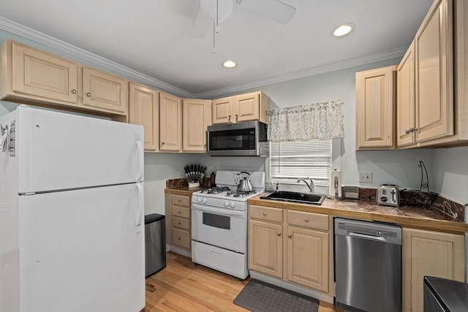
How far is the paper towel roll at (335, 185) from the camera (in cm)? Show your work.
Endpoints: (335, 169), (335, 198)
Actual size ≈ 33.0 cm
Apparent size = 198 - 169 = 29 px
Focal length ≈ 200 px
Distance = focal length · actual size / apparent size = 200 · 33.0 / 29 = 227.6 cm
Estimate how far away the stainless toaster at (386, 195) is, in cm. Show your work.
Endpoints: (376, 195), (399, 195)
Actual size ≈ 22.6 cm
Apparent size = 399 - 376 = 23 px
Distance = focal length · actual size / apparent size = 200 · 22.6 / 23 = 196.5 cm
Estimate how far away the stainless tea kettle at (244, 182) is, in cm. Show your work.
Endpoints: (244, 171), (243, 192)
Actual size ≈ 29.1 cm
Apparent size = √((244 - 243)² + (192 - 171)²) = 21 px
Distance = focal length · actual size / apparent size = 200 · 29.1 / 21 = 277.1 cm
